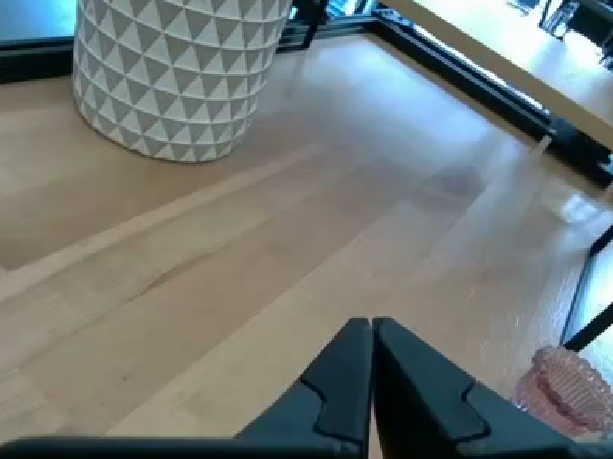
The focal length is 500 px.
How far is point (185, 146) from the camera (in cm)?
34.0
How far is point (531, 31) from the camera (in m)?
0.416
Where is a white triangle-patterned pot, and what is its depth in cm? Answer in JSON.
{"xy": [177, 28], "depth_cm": 28.3}
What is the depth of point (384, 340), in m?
0.091
